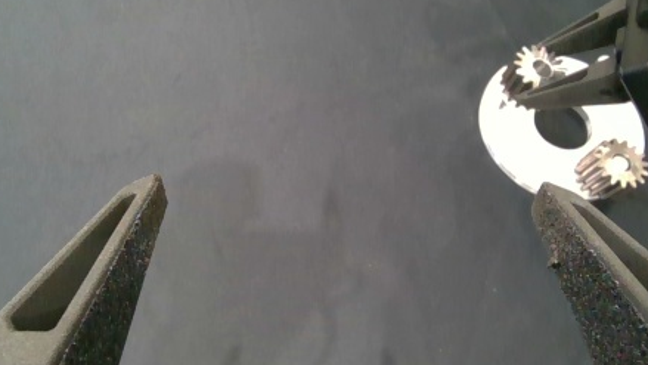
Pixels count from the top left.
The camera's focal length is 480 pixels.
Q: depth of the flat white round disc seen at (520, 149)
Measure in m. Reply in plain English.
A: The camera sees the flat white round disc seen at (520, 149) at a depth of 0.387 m.
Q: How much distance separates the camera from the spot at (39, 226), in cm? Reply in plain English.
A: The spot at (39, 226) is at a depth of 33.6 cm.
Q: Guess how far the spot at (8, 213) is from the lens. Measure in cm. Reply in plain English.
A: Measured from the camera, the spot at (8, 213) is 33.9 cm away.
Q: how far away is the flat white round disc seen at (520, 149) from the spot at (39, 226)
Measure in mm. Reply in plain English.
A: Between the spot at (39, 226) and the flat white round disc seen at (520, 149), the distance is 369 mm.
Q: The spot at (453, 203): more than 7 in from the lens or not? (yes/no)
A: Yes
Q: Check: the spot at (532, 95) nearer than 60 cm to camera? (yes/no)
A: Yes
